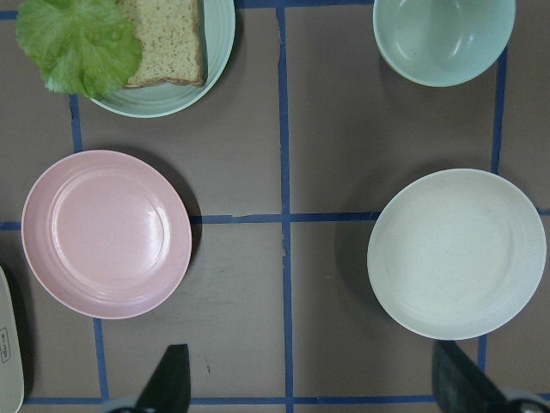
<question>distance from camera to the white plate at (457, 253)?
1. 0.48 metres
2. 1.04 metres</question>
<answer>1</answer>
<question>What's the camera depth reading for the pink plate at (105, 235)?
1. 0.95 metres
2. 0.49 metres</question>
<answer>2</answer>
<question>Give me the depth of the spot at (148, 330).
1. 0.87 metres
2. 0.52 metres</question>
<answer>2</answer>
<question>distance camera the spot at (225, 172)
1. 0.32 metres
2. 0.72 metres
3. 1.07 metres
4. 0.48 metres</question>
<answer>4</answer>
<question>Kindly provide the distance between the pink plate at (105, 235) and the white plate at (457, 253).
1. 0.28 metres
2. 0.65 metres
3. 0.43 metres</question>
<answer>3</answer>
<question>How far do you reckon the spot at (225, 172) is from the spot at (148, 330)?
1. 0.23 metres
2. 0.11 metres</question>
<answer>1</answer>
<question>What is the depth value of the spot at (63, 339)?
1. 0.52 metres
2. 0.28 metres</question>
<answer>1</answer>
